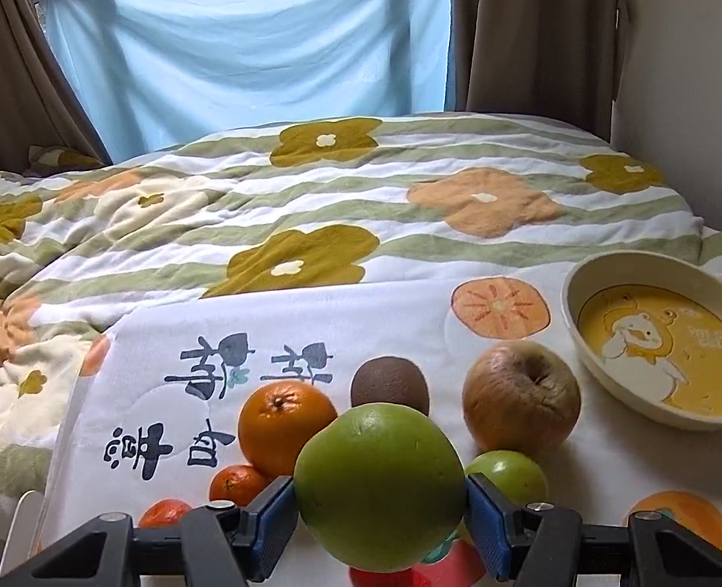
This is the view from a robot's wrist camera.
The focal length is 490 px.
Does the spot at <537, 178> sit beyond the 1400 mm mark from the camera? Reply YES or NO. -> NO
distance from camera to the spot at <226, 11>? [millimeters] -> 1327 mm
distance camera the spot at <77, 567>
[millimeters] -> 74 mm
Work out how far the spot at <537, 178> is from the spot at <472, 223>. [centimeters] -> 26.3 cm
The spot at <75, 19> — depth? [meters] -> 1.231 m
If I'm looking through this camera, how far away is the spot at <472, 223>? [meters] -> 0.848 m
